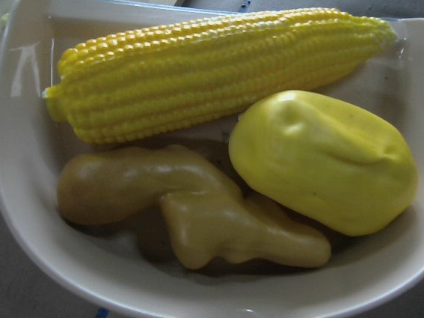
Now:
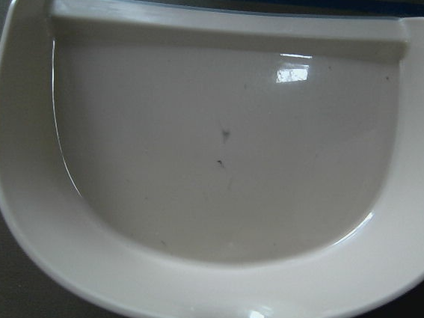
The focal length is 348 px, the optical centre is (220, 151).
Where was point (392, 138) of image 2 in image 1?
out of view
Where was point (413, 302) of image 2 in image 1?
out of view
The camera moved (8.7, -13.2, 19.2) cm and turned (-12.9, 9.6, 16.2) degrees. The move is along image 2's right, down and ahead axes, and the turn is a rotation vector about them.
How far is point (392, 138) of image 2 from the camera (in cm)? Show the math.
Same point in image 1: out of view, so can't triangulate
Depth ≈ 21.9 cm
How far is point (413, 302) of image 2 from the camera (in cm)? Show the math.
Same point in image 1: out of view, so can't triangulate
Depth ≈ 20.4 cm
